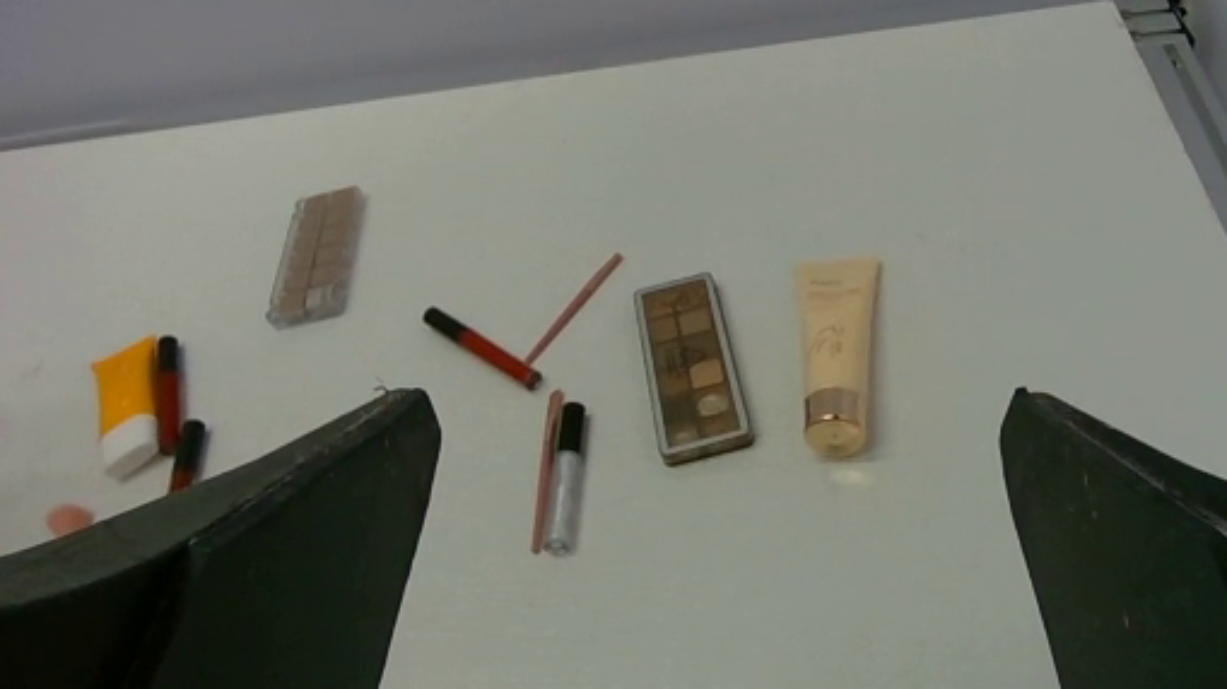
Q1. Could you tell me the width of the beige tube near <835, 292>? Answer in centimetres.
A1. approx. 3.5 cm

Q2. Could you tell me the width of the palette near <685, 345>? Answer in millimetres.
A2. approx. 51 mm

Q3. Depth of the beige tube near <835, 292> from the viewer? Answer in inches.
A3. approx. 22.3 in

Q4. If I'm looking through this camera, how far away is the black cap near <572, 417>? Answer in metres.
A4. approx. 0.543 m

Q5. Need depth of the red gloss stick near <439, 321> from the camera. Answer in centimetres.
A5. approx. 61.5 cm

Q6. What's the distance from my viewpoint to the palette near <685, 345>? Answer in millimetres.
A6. approx. 569 mm

